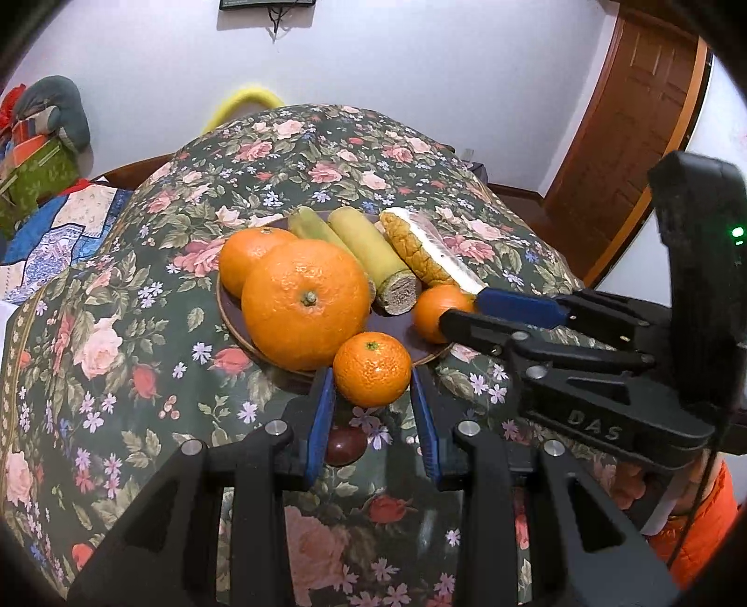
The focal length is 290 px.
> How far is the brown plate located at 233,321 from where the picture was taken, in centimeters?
Looks like 16.3 centimeters.
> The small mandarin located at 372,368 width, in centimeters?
It's about 3.2 centimeters across.
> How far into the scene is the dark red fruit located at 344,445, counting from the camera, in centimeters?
13.1 centimeters or so.
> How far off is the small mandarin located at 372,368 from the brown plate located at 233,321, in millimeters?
It's about 103 millimeters.
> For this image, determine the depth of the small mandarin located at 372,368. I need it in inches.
It's 4.3 inches away.
